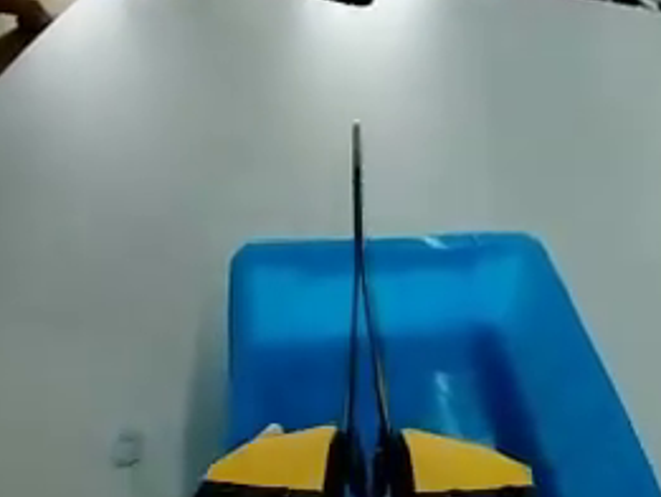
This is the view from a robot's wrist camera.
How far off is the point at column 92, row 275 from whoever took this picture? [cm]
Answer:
24.8
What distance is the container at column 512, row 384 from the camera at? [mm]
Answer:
209
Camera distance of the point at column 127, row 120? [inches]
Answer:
13.9
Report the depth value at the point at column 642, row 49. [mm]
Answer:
541
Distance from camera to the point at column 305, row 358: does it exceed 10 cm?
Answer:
yes
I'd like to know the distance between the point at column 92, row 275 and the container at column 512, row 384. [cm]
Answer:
20.1
